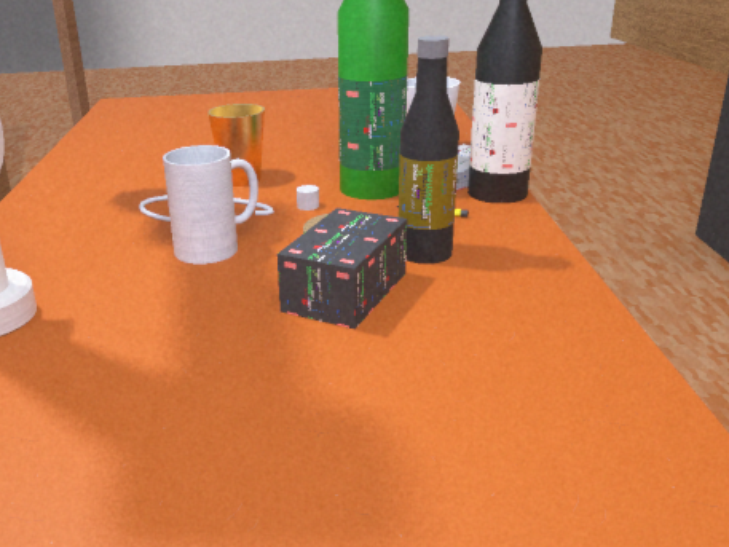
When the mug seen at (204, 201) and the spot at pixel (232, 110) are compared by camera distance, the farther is the spot at pixel (232, 110).
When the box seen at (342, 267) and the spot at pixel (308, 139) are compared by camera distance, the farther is the spot at pixel (308, 139).
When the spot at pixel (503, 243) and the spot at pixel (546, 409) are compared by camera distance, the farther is the spot at pixel (503, 243).
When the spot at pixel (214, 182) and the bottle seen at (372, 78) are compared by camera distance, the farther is the bottle seen at (372, 78).
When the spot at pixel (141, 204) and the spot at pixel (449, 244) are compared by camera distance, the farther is the spot at pixel (141, 204).
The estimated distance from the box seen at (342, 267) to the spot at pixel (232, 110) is 48.7 cm.
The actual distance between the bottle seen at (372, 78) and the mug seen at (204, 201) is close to 27.9 cm.
